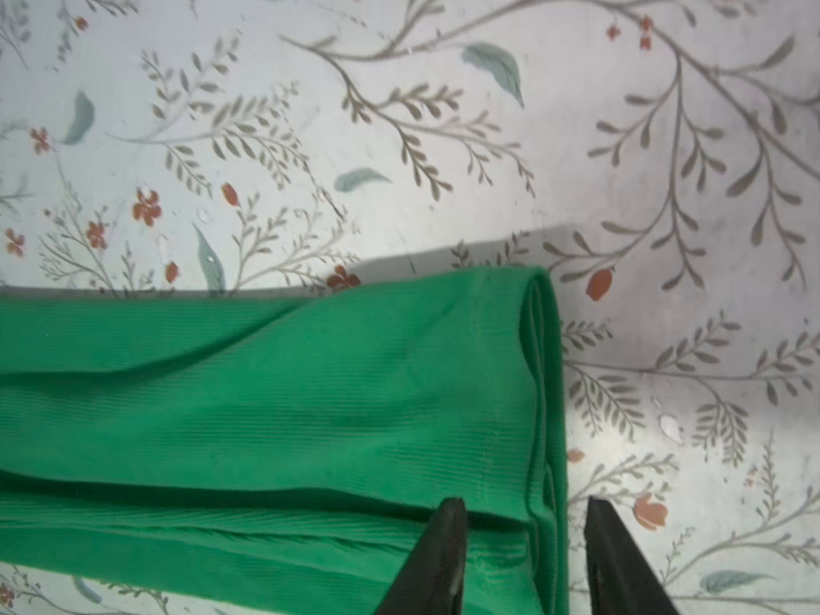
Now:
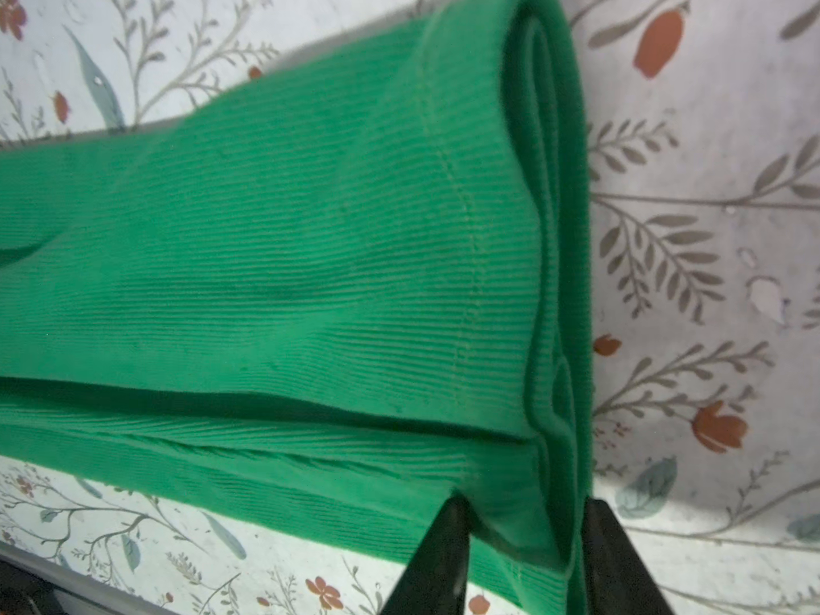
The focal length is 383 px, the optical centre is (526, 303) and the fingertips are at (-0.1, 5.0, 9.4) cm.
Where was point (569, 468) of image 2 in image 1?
[552, 546]
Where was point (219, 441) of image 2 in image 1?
[273, 528]
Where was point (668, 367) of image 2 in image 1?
[615, 470]
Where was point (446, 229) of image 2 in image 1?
[477, 385]
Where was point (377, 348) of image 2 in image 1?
[421, 461]
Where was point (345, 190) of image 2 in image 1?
[411, 360]
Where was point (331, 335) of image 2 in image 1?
[386, 451]
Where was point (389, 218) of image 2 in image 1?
[439, 377]
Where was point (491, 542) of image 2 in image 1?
[493, 610]
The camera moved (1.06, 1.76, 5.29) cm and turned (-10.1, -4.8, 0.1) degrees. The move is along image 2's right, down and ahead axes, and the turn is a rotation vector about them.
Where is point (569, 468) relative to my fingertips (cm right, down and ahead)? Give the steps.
Same point in image 1: (552, 546)
Lens distortion: small
With the camera's turn undone = (552, 546) rotated by (10.1, 4.8, -0.1) degrees = (581, 462)
Parallax in x = 581 - 569 = 12 px
Pixels from centre = 581 - 526 = 55 px
Depth = (focal length × move right - pixels from centre × move ahead) / parallax = (383 × 1.06 - 55 × 5.29) / 12 = (405.98 - 290.95) / 12 = 115.03 / 12 = 9.6 cm
Right of the camera ≈ 1.1 cm
Down from the camera ≈ 3.9 cm
From the fingertips = (right, down, depth) - fingertips = (1.1, 3.9, 9.6) - (-0.1, 5.0, 9.4) = (1.2, -1.1, 0.2) cm
Would closing now pinch that exact spot? maybe
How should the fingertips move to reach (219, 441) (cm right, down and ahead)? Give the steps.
Same point in image 1: (273, 528)
Lens distortion: small
With the camera's turn undone = (273, 528) rotated by (10.1, 4.8, -0.1) degrees = (334, 437)
Parallax in x = 334 - 219 = 115 px
Pixels from centre = 334 - 526 = -192 px
Depth = (focal length × move right - pixels from centre × move ahead) / parallax = (383 × 1.06 - (-192) × 5.29) / 115 = (405.98 - (-1015.68)) / 115 = 1421.66 / 115 = 12.4 cm
Right of the camera ≈ -10.0 cm
Down from the camera ≈ 4.2 cm
From the fingertips = (right, down, depth) - fingertips = (-10.0, 4.2, 12.4) - (-0.1, 5.0, 9.4) = (-9.9, -0.8, 3.0) cm
Would closing now pinch that exact spot? no
